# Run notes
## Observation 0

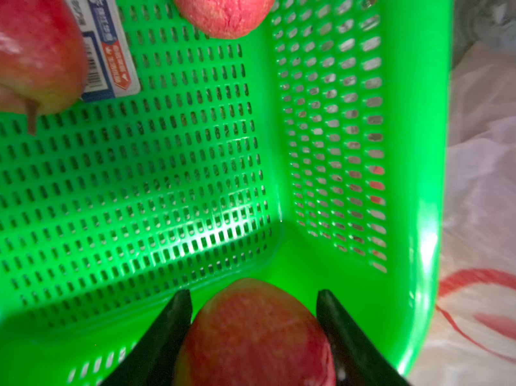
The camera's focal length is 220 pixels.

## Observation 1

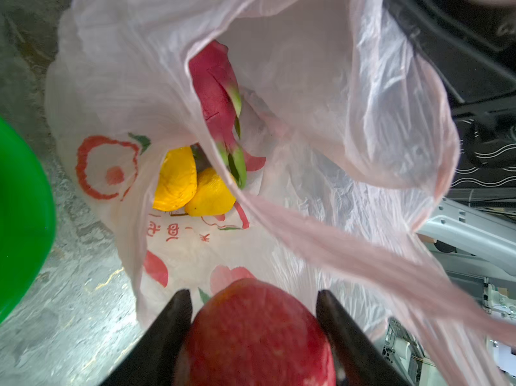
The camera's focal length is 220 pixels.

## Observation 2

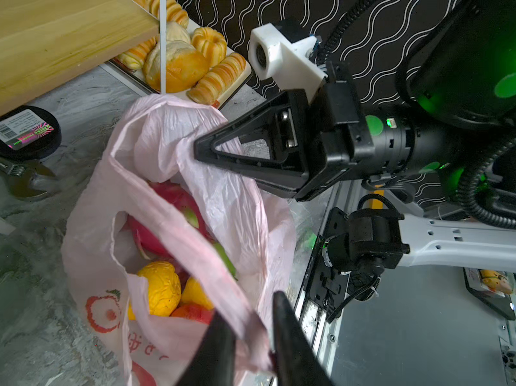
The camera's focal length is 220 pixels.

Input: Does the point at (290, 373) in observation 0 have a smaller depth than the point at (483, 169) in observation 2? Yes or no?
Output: yes
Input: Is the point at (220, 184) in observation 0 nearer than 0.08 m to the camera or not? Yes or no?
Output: no
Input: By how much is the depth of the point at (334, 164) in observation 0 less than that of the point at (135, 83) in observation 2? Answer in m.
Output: 0.296
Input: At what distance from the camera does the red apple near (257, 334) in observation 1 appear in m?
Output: 0.074
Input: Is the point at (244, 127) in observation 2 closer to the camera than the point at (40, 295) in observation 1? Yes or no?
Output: yes
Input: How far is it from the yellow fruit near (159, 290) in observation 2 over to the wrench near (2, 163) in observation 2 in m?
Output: 0.273
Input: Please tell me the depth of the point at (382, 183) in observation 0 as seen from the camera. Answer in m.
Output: 0.105
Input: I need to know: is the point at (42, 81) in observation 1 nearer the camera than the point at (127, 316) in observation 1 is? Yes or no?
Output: yes
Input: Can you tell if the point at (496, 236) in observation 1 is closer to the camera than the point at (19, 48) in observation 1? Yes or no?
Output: no
